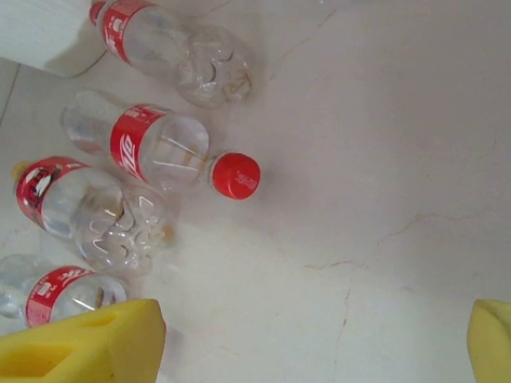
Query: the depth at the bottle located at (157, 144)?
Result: ~30.5 centimetres
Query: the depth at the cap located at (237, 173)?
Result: ~27.2 centimetres
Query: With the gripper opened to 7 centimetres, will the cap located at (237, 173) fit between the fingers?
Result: Yes
